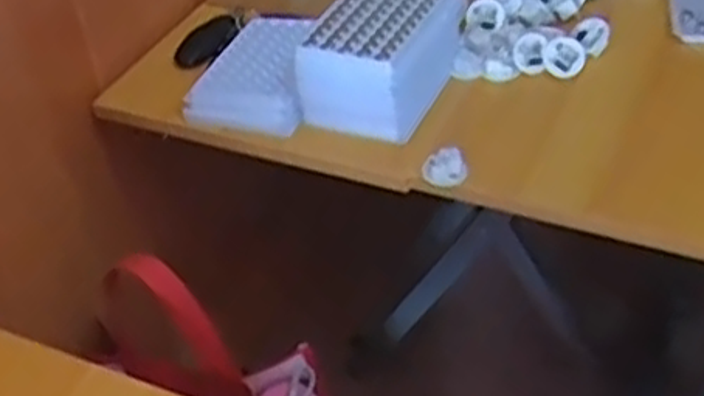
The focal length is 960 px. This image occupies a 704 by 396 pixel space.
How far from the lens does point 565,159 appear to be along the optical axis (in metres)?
0.87

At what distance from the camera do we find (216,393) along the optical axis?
83.5cm

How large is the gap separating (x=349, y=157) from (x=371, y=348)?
0.47m

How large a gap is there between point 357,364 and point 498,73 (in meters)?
0.51

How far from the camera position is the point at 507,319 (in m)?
1.05

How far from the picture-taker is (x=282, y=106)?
751 millimetres

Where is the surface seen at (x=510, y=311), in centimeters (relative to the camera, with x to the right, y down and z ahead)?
(17.2, 12.2, 103.9)

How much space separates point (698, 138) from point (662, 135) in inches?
1.14

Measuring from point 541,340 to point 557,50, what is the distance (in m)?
0.39

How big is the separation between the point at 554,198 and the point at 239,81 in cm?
32.3

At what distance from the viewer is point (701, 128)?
805mm

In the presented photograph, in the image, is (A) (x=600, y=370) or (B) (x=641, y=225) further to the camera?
(A) (x=600, y=370)

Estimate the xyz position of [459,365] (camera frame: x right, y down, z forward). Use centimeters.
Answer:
(12.5, 19.5, 111.7)

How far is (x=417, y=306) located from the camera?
3.586 feet

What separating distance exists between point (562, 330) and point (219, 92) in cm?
47.4

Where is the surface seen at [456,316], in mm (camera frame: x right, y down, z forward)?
(117, 132, 1078)

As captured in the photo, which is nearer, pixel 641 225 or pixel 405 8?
pixel 405 8

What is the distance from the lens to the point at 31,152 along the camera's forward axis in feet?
2.62

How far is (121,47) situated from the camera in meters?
0.85

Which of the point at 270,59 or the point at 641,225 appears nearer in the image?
the point at 270,59

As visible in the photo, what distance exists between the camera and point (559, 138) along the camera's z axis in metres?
0.85

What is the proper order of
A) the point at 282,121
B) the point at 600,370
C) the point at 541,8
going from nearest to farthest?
1. the point at 282,121
2. the point at 541,8
3. the point at 600,370

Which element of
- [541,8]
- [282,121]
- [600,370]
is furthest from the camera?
[600,370]
